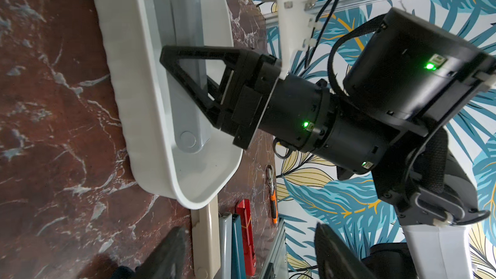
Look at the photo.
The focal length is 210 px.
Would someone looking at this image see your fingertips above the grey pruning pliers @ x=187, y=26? No.
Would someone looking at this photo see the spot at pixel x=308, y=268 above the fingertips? No.
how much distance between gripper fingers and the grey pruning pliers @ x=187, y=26 16.1 cm.
